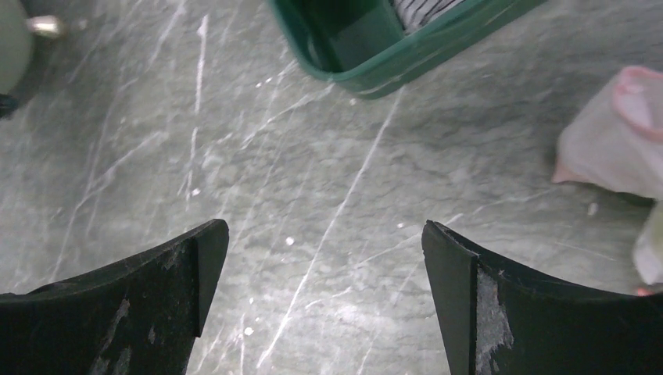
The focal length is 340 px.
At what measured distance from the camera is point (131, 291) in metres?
0.082

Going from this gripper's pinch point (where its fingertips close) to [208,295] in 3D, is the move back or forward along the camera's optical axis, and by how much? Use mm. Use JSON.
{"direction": "back", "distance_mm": 18}

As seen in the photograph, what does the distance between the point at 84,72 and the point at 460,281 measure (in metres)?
0.468

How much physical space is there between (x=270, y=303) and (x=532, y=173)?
23.7cm

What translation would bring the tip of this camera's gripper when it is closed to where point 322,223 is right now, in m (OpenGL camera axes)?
(-0.007, -0.013, -0.139)

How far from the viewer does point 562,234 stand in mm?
230

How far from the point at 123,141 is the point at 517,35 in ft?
1.277

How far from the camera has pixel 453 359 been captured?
0.368ft

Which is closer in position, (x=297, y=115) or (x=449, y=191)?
(x=449, y=191)

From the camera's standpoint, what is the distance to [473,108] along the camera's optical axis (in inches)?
9.86

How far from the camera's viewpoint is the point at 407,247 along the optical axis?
0.264 metres

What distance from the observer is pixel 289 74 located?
0.989 feet

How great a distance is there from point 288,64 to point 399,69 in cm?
12.2

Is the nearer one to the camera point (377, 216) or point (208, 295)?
point (208, 295)

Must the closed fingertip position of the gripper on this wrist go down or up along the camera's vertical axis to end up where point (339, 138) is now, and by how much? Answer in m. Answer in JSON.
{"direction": "up", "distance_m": 0.058}

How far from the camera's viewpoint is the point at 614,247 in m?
0.220

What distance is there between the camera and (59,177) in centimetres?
40.1

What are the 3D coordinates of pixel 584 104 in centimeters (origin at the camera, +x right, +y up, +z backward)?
(16.7, 5.5, -22.7)

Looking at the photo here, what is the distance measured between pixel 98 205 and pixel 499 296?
1.406 ft

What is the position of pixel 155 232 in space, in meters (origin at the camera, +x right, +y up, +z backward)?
(-0.189, -0.048, -0.349)

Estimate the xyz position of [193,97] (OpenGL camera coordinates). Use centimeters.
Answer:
(-14.4, 8.9, -33.7)

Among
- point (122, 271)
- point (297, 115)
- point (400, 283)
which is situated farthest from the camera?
point (297, 115)

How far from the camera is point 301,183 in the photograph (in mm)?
295

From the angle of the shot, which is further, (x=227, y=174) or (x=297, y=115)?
(x=227, y=174)

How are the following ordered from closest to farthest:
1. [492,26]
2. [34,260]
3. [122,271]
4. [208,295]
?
[122,271] < [208,295] < [492,26] < [34,260]

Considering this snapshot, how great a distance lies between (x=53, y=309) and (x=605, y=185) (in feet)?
0.855

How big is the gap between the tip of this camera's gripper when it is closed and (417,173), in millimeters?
135
